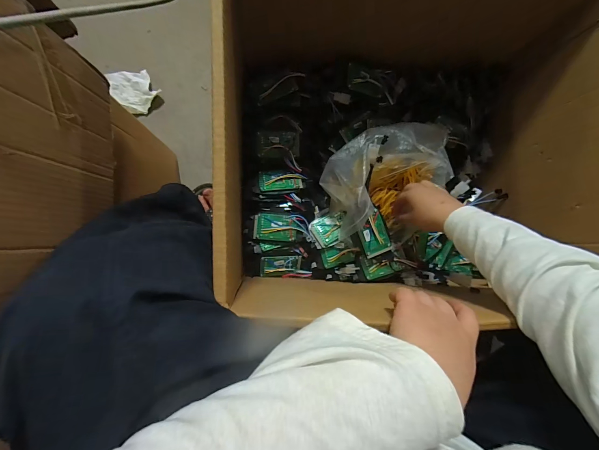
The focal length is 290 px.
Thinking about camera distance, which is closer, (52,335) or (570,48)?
(52,335)

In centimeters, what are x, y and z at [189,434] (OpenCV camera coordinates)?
(-6.5, 12.4, 17.2)

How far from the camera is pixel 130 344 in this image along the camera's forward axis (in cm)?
18.2

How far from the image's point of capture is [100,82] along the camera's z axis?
1.143ft

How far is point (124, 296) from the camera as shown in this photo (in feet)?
0.614

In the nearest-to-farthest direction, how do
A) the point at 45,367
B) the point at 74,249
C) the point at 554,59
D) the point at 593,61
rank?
the point at 45,367, the point at 74,249, the point at 593,61, the point at 554,59

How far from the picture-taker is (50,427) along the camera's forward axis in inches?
7.09

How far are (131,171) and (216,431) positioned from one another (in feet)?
1.263

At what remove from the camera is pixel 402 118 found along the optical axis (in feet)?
1.863

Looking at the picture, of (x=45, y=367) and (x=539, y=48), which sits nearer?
(x=45, y=367)

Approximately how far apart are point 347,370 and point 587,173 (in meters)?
0.461

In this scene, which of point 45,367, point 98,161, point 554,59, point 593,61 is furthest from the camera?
point 554,59

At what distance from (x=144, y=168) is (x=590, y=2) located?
687mm

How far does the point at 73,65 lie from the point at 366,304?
41.5cm

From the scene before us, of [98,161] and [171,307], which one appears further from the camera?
[98,161]

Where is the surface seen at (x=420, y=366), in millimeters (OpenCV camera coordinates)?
(82, 96, 197)

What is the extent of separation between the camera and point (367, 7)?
1.585ft

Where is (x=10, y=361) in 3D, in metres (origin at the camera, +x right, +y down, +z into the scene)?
(-0.181, 0.086, 0.182)

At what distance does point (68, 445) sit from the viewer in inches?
7.08

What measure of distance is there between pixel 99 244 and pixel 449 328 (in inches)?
11.70

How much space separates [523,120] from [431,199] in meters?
0.257

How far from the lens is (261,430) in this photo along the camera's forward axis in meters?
0.172

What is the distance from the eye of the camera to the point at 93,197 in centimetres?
33.5
